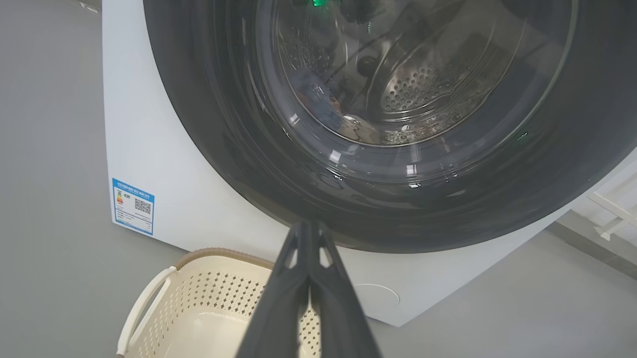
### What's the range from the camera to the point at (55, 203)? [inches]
19.4 inches

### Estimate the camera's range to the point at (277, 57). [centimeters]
30.6 centimeters

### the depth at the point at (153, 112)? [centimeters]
34.2 centimeters

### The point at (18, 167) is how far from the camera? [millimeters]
509 millimeters

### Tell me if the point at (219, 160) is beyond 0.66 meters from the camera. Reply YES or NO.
NO

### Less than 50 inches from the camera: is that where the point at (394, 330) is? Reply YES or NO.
YES

